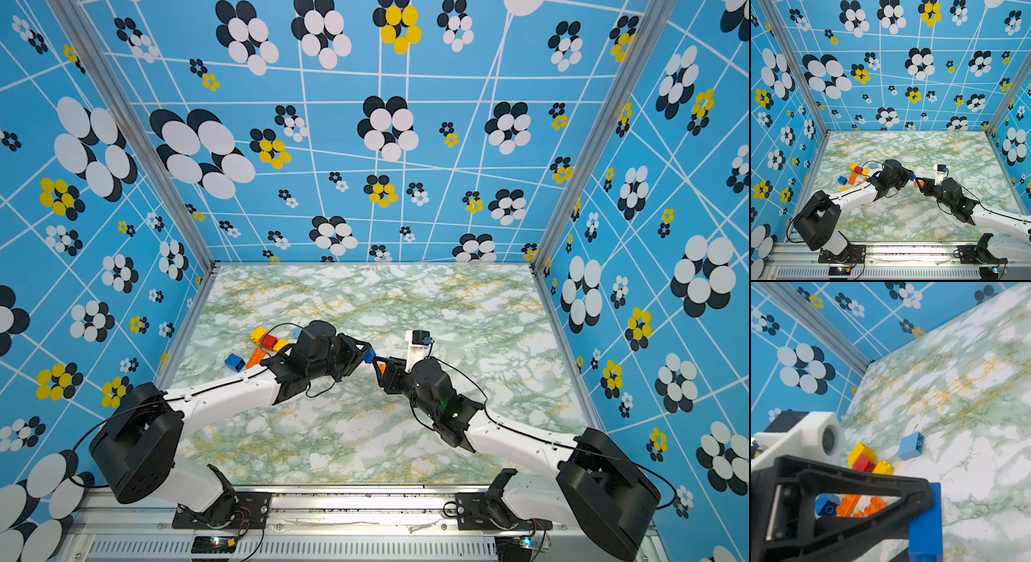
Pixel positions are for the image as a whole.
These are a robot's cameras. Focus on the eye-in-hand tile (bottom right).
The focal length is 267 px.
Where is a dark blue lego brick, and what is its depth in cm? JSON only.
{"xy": [927, 539], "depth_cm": 13.0}
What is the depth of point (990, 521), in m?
0.273
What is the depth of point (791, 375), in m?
0.697
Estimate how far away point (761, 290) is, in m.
0.661
